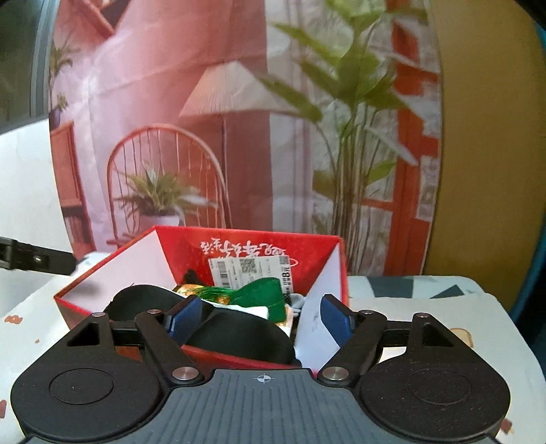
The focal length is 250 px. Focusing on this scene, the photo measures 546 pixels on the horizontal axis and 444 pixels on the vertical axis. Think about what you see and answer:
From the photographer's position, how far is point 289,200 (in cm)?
59.5

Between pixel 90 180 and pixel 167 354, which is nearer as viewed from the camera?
pixel 167 354

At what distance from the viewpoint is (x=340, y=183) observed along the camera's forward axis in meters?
0.547

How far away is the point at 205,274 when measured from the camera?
42.2cm

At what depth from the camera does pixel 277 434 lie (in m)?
0.039

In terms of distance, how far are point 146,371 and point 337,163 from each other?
555 mm

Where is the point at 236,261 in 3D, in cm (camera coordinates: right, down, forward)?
(-3.7, 3.5, 39.6)

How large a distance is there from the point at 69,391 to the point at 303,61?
0.608m

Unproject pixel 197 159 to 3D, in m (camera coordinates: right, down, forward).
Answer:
(-0.156, -0.198, 0.603)

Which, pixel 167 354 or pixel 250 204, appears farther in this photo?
pixel 250 204

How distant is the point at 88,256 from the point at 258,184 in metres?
0.476

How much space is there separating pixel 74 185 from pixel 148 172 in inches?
14.70

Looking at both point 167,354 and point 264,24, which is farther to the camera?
point 264,24

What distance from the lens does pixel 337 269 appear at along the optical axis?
0.284 metres

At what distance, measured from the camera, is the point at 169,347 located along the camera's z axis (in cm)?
6.9

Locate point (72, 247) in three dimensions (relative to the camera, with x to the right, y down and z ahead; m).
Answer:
(-0.786, 0.036, 0.860)

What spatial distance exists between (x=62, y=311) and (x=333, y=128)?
1.895 ft

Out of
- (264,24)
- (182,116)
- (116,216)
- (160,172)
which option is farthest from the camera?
(116,216)

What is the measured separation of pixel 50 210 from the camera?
0.897m

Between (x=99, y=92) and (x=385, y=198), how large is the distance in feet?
2.844

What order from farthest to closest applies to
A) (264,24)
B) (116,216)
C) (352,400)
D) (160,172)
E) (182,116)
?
1. (116,216)
2. (160,172)
3. (182,116)
4. (264,24)
5. (352,400)

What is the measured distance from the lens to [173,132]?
588 mm

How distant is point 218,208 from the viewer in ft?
2.112
